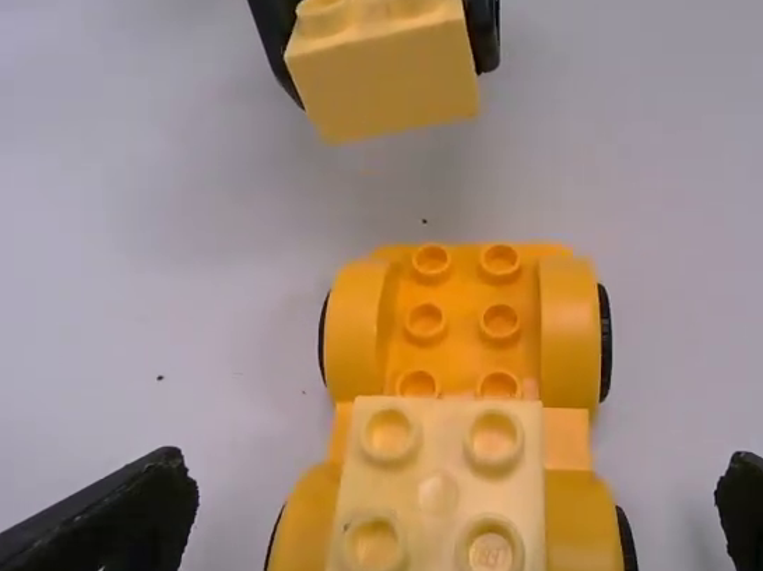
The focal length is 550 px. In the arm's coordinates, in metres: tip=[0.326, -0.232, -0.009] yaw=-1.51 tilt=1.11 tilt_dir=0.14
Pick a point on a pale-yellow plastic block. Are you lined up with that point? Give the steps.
Pale-yellow plastic block: at (440, 504)
Spot straight below the gripper: (453, 480)
Offset right in the image ≈ 0.000 m
Offset up in the image ≈ -0.007 m
Image right, in the arm's axes = (cos(yaw), sin(yaw)) = (cos(-1.51), sin(-1.51)) = (0.061, -0.998)
Image up, in the arm's axes = (-sin(yaw), cos(yaw)) = (0.998, 0.061)
Move = offset right * image right + offset up * image up = 0.000 * (0.061, -0.998) + (-0.007) * (0.998, 0.061) = (-0.007, 0.000) m
Goal = tip + move = (0.326, -0.232) + (-0.007, 0.000) = (0.319, -0.232) m
Length of the move = sqrt((-0.007)^2 + 0.000^2) = 0.007 m
Lined up (within 0.02 m)? 0.007 < 0.02, so yes
